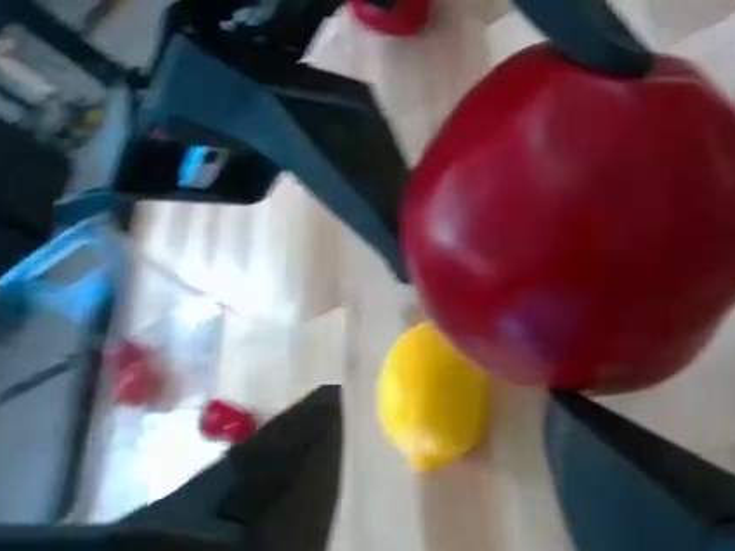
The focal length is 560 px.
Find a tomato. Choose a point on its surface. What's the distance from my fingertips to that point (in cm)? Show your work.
Where the fingertips would meet: pixel (452, 414), depth ≈ 11.0 cm
Tomato: pixel (588, 217), depth ≈ 8.1 cm
Forward = object depth - fingertip depth = 8.1 - 11.0 = -2.9 cm
Right of the fingertips ≈ 1.7 cm
Down from the fingertips ≈ -3.3 cm
Total distance = sqrt(forward^2 + right^2 + down^2) = sqrt((-2.9)^2 + 1.7^2 + (-3.3)^2) = 4.7 cm
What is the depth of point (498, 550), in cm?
24.3
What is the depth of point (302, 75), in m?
0.140
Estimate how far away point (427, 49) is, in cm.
42.1
